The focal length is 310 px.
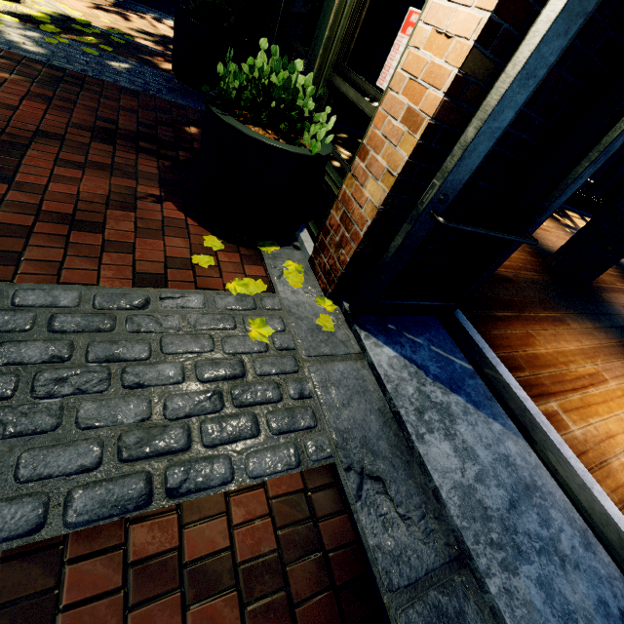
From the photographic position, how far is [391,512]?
1.62 meters

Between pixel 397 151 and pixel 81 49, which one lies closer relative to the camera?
pixel 397 151

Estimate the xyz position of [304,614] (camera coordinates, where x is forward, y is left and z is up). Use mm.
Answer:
(1239, 29, -1202)

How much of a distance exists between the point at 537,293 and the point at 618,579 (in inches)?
139

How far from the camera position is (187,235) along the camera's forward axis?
255cm

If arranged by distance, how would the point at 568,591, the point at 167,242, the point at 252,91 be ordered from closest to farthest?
the point at 568,591 → the point at 252,91 → the point at 167,242

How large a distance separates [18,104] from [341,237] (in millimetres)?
3311

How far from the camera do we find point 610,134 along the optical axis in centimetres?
189

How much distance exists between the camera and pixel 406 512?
1645 mm

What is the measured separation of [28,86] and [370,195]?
3.81 meters

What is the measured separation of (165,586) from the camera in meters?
1.15

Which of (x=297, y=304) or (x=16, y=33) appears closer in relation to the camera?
(x=297, y=304)

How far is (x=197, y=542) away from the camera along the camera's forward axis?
1.26 meters

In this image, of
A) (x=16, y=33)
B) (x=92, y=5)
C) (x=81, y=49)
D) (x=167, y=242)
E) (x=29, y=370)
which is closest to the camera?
(x=29, y=370)

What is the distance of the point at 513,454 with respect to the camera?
2119mm

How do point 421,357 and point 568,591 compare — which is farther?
point 421,357

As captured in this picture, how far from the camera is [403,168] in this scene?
1869 mm

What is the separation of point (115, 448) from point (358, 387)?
4.54 ft

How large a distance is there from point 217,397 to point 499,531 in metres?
1.70

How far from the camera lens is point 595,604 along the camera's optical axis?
1.62 m

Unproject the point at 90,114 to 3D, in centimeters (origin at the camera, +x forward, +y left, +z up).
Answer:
(329, 234, 208)

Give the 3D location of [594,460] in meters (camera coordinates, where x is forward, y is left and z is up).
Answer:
(2.44, -2.20, -1.16)

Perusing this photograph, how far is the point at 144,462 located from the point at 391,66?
2.96 meters
